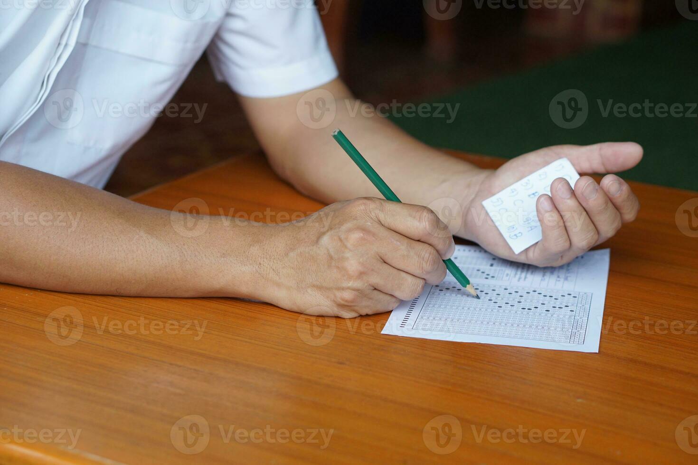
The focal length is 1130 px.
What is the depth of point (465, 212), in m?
0.889
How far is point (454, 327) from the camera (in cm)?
75.6
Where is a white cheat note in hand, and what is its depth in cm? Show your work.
Pixel: (523, 204)
Edge pixels: (502, 235), (564, 158)
Apparent size = √((564 - 502)² + (235 - 158)²) = 99 px
True size ≈ 7.3 cm
Depth = focal length × true size / apparent size = 1130 × 7.3 / 99 = 83.3 cm
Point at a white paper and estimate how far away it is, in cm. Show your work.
Pixel: (512, 304)
Edge pixels: (390, 314), (604, 298)
Apparent size = √((604 - 390)² + (314 - 298)²) = 215 px
True size ≈ 14.9 cm
Depth = focal length × true size / apparent size = 1130 × 14.9 / 215 = 78.3 cm
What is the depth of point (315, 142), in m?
0.985
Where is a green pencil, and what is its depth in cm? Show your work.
Pixel: (393, 197)
Edge pixels: (335, 130), (479, 298)
Apparent size = √((479 - 335)² + (298 - 130)²) = 221 px
True size ≈ 15.7 cm
Depth = focal length × true size / apparent size = 1130 × 15.7 / 221 = 80.3 cm
